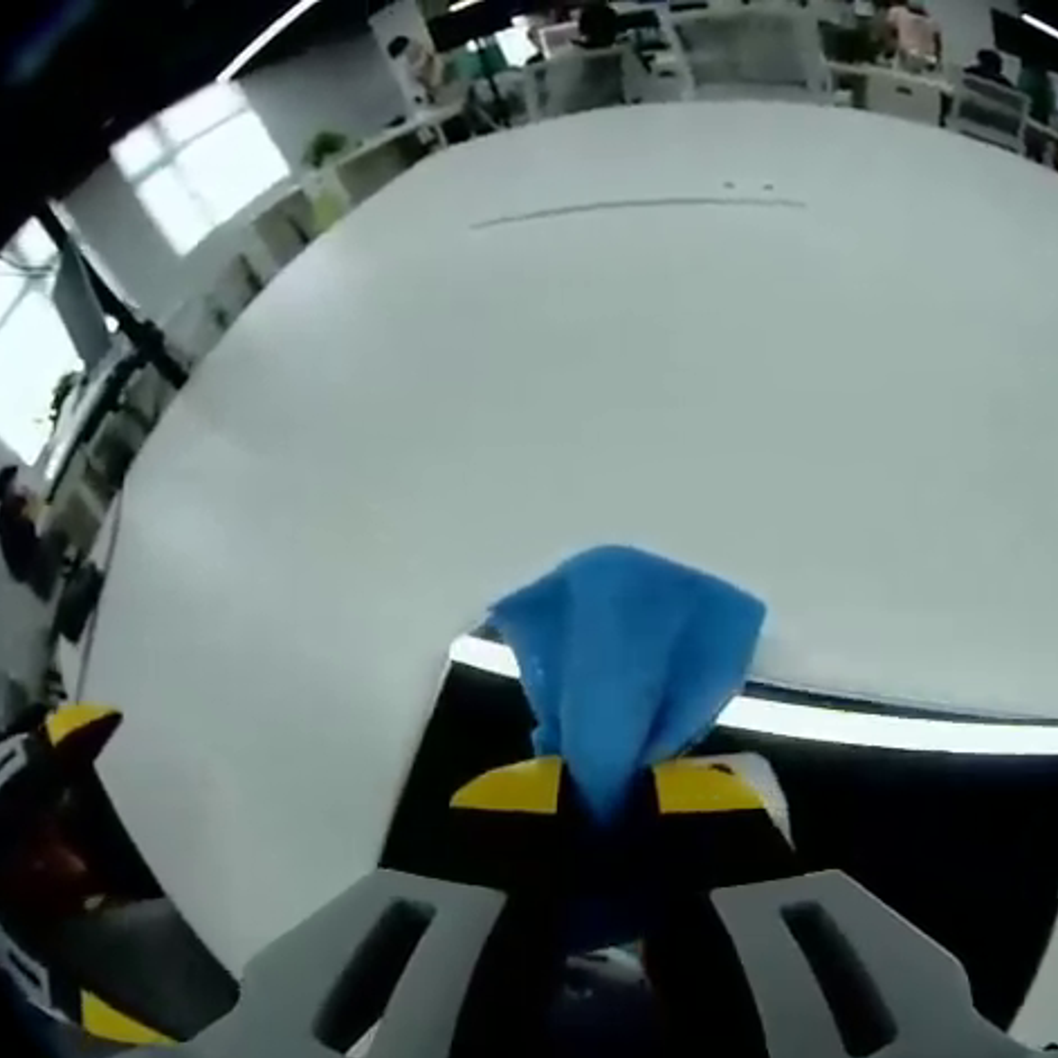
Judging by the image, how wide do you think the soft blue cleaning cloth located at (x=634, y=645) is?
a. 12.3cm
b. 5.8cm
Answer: b.
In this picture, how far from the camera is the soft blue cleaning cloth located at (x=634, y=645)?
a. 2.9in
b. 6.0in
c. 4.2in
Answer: c.
